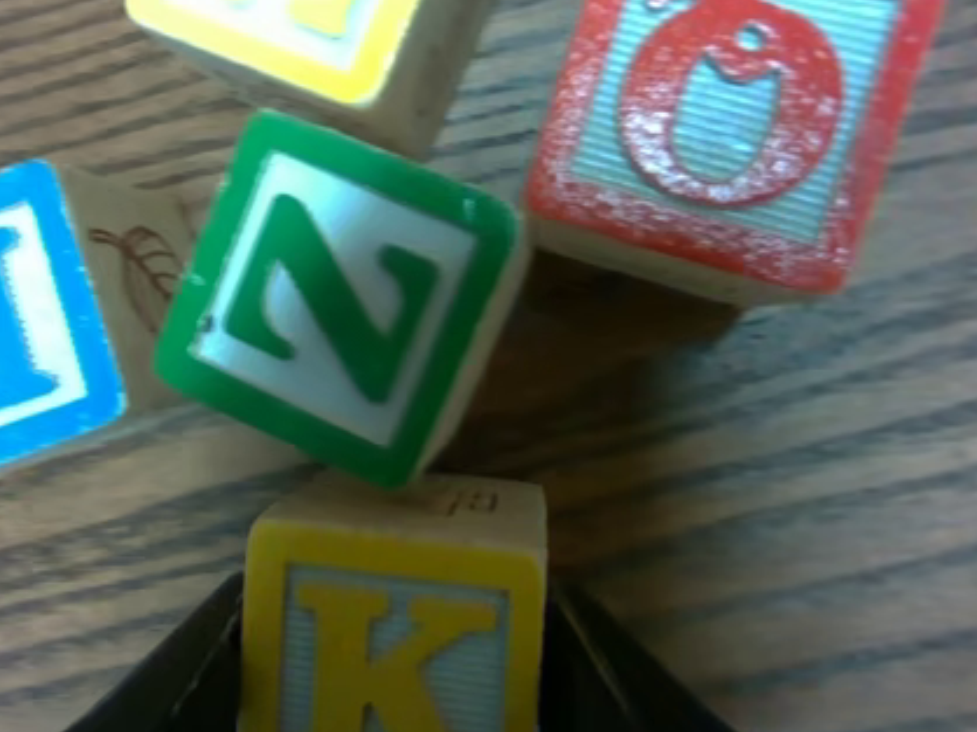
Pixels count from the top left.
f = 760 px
How about the green-faced block at (x=347, y=293), does it exceed 59 mm across? Write 1 for yes and 0 for no.
0
